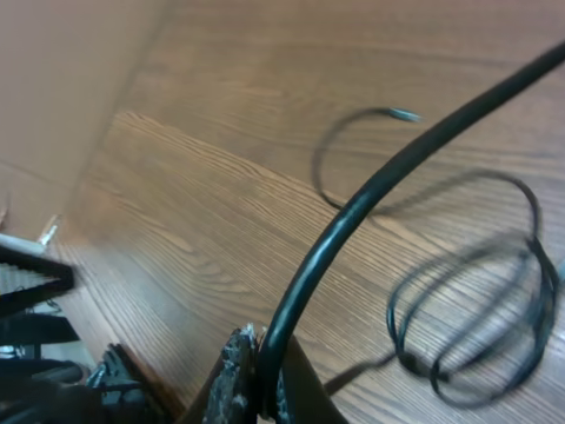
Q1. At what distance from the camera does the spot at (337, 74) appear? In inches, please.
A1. 21.7 inches

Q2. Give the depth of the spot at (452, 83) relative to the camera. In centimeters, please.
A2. 44.9 centimeters

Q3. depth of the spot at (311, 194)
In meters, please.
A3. 0.511 meters

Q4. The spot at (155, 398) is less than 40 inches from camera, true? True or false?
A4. true

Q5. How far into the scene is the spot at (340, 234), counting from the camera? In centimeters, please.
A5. 8.7 centimeters

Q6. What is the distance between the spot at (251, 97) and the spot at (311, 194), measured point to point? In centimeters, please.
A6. 23.1 centimeters

